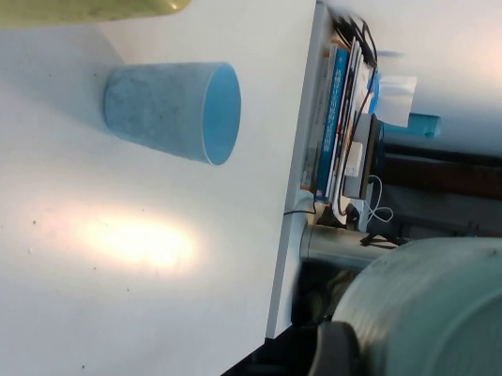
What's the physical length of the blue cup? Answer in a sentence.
At its longest, the blue cup measures roughly 0.108 metres.
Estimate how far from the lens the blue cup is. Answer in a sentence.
In this image, the depth of the blue cup is roughly 0.407 metres.
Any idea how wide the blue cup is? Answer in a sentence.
The estimated width of the blue cup is 0.065 metres.
